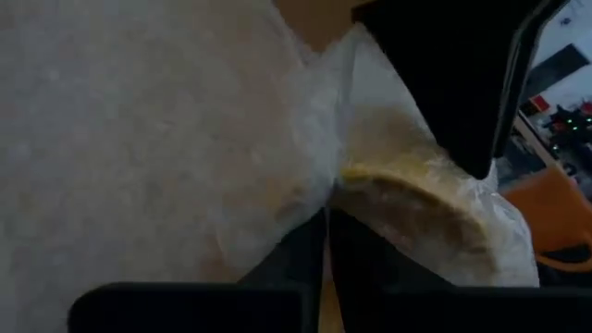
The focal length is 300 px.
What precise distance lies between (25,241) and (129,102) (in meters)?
0.076

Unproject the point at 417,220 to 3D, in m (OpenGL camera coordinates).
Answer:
(0.042, -0.018, -0.105)

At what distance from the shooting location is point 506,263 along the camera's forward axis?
0.103 m

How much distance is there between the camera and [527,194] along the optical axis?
1.123 feet

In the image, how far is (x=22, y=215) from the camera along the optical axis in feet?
0.327

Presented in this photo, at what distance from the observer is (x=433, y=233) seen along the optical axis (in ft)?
0.343

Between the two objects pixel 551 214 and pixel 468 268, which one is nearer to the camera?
pixel 468 268

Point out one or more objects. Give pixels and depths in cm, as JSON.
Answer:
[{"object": "mug", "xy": [416, 198], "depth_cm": 10.2}]

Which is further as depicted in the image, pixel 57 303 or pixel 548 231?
pixel 548 231

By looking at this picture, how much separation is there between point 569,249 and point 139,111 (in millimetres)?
434

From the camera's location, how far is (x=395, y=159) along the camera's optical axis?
10.8cm

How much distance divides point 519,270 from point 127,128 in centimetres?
17.1

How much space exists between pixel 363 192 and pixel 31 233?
0.368 feet

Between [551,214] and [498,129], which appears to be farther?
[551,214]

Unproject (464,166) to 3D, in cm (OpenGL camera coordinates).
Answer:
(6.6, 0.1, -11.6)

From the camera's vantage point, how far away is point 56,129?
12.1 cm

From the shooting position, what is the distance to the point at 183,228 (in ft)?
0.423

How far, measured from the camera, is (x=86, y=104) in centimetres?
13.3
